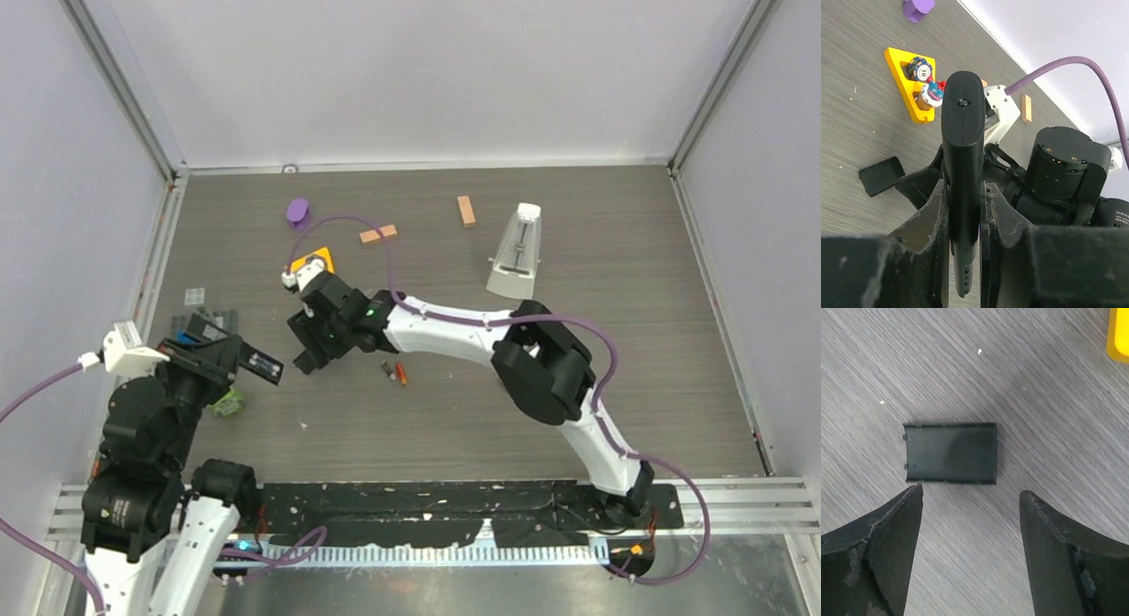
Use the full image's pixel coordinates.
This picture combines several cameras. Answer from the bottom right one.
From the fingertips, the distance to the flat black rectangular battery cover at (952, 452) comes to 4.0cm.
